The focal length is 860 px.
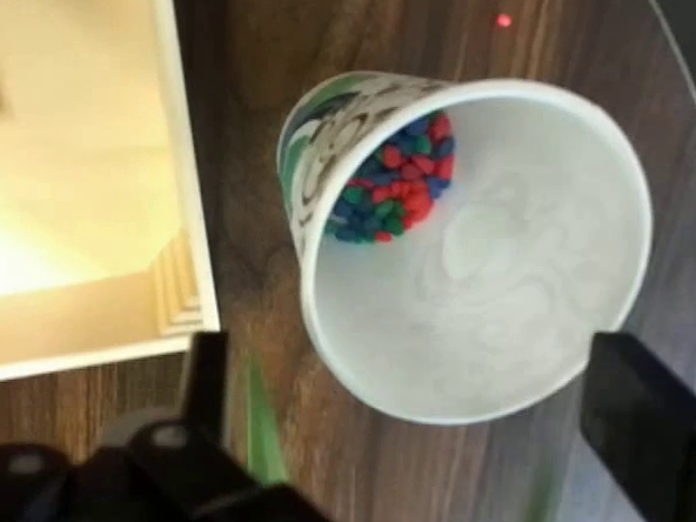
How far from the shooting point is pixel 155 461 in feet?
0.370

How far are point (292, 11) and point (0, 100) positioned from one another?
10.3 centimetres

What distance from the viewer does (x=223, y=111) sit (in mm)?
304

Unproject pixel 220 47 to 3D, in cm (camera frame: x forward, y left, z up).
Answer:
(29.5, 4.4, 7.3)

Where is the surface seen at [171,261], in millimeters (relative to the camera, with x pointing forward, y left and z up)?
(298, 62, 0)

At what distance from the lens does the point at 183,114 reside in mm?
240

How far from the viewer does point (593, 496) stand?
420mm

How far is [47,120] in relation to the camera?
28.3cm

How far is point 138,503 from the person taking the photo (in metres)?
0.111

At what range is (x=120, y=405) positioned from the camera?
334mm

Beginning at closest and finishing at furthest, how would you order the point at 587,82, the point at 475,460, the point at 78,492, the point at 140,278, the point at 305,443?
the point at 78,492 < the point at 140,278 < the point at 587,82 < the point at 305,443 < the point at 475,460

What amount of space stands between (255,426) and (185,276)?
100mm

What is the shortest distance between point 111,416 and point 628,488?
9.19 inches

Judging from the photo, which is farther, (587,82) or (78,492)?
(587,82)

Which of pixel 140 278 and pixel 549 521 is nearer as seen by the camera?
pixel 140 278

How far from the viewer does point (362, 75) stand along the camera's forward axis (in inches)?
11.55

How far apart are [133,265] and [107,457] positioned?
0.644 ft

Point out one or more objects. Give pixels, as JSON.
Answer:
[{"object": "cup", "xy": [489, 262]}]
